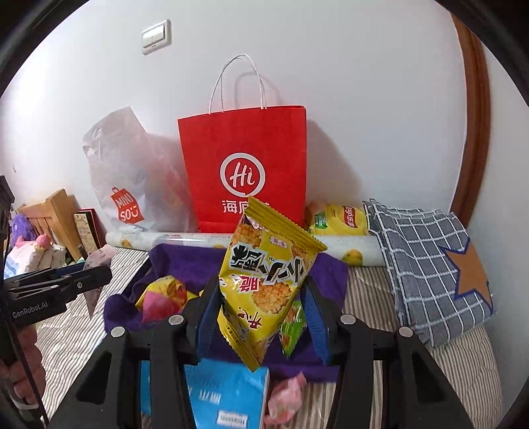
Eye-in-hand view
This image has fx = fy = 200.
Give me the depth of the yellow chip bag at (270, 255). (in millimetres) It's about 99 mm away.
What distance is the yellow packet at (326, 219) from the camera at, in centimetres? Around 41.5 cm.
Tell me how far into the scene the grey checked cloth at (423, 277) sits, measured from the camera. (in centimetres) Somewhere near 25.7 cm.
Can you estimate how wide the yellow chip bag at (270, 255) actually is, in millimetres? That'd be about 41 mm.
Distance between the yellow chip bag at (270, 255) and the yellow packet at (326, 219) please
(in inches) About 13.5 in, straight-line.
